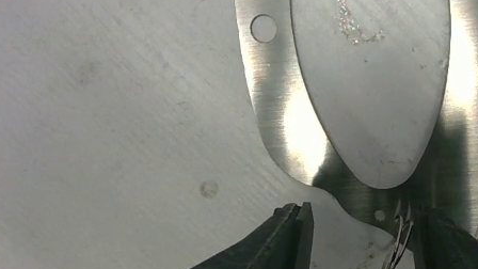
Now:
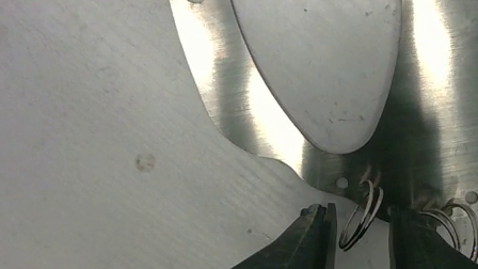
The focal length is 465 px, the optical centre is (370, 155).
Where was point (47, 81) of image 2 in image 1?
[129, 111]
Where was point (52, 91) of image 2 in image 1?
[133, 120]
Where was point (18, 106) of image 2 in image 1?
[102, 131]
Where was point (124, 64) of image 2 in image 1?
[198, 100]
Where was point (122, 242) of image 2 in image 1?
[181, 261]
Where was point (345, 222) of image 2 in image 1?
[387, 256]
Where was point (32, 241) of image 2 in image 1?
[100, 254]
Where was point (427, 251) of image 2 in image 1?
on the gripper
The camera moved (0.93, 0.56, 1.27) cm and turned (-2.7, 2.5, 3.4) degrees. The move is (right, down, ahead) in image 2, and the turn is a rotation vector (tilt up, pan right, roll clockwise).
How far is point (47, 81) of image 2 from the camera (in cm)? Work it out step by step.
Match in image 1: (129, 111)
Lens distortion: small
With the camera's turn undone = (129, 111) rotated by (2.7, -2.5, -3.4) degrees = (98, 103)
Shift in x = 98 − 47 = 51 px
Pixels from centre = 98 − 370 = -272 px
Depth = (focal length × move right − pixels from centre × move ahead) ÷ shift = (465 × 0.93 − (-272) × 1.27) ÷ 51 = (432.45 − (-345.44)) ÷ 51 = 777.89 ÷ 51 = 15.3 cm
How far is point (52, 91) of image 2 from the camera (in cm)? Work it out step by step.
Match in image 1: (133, 120)
Lens distortion: small
With the camera's turn undone = (133, 120) rotated by (2.7, -2.5, -3.4) degrees = (103, 112)
Shift in x = 103 − 52 = 51 px
Pixels from centre = 103 − 370 = -267 px
Depth = (focal length × move right − pixels from centre × move ahead) ÷ shift = (465 × 0.93 − (-267) × 1.27) ÷ 51 = (432.45 − (-339.09)) ÷ 51 = 771.54 ÷ 51 = 15.1 cm
